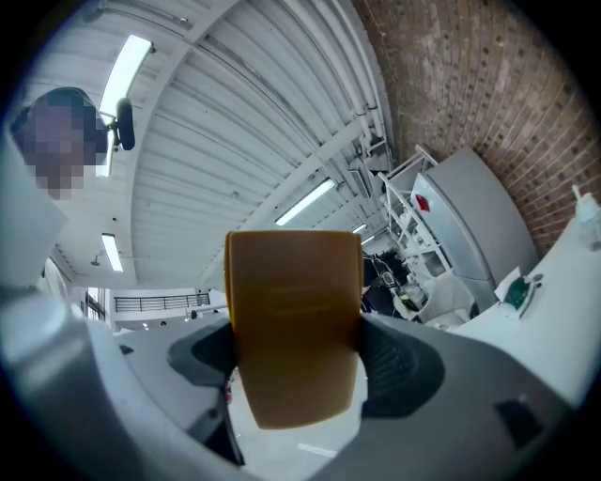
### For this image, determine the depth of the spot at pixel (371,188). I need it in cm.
298.2 centimeters

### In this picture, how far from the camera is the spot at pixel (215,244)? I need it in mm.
3053 millimeters

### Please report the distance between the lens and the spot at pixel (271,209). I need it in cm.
251.4 centimeters

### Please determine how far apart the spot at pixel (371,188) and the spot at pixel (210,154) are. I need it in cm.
315.6 centimeters

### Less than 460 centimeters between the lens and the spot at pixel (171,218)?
Yes

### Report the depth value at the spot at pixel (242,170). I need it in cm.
181.7 centimeters

